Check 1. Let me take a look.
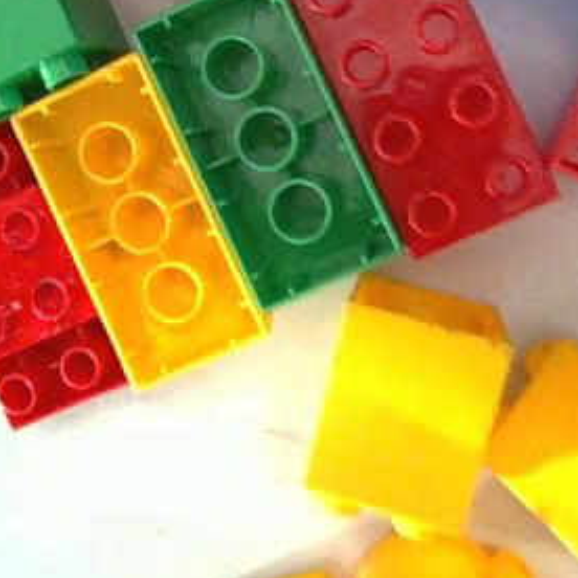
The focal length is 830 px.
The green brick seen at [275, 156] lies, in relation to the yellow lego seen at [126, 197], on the right side of it in the image.
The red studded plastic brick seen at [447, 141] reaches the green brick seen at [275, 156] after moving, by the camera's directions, 3 cm left, 0 cm down and 1 cm forward.
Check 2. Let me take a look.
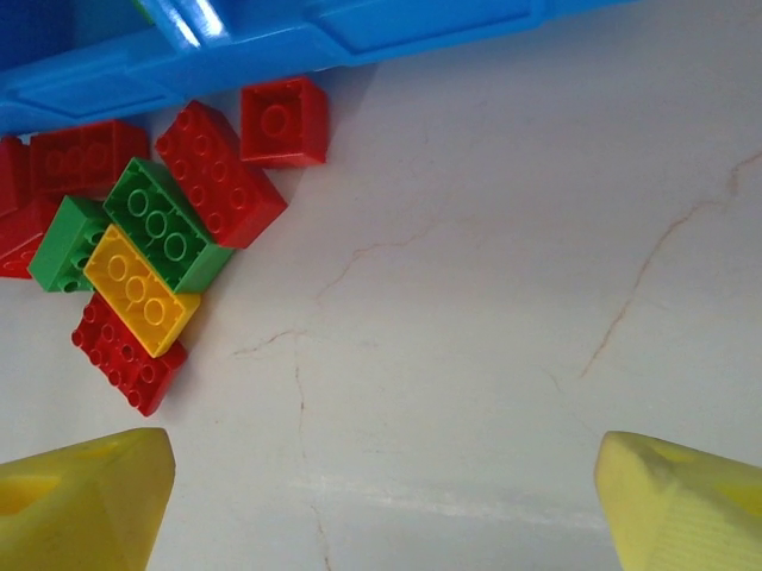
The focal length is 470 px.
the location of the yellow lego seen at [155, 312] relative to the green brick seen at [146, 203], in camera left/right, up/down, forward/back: 0 cm right, 5 cm down and 0 cm forward
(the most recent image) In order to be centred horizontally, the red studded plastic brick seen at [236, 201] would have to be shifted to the right.
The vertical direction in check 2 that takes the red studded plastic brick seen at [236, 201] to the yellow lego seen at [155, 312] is down.
